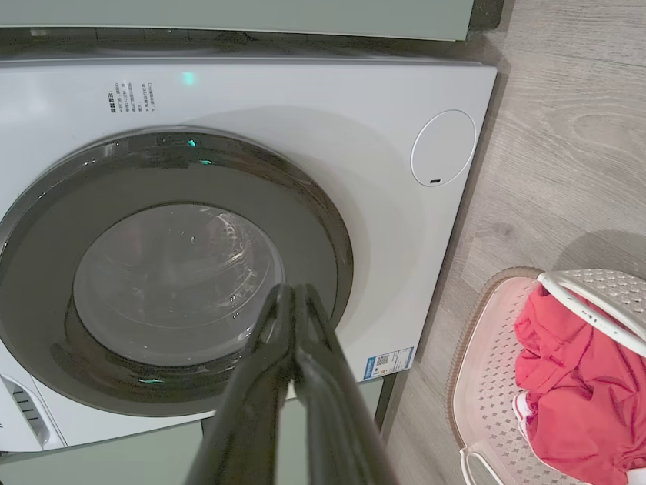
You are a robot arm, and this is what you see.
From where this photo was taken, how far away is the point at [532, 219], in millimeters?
Somewhere near 557 millimeters.
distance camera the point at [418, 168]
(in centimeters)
Close to 58.3 centimeters.
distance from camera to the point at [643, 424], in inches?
15.0 inches or so.
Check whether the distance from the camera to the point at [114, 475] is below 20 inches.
No
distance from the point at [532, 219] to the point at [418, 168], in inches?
They're about 6.8 inches apart.
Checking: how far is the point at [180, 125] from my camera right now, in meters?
Depth: 0.426 meters.
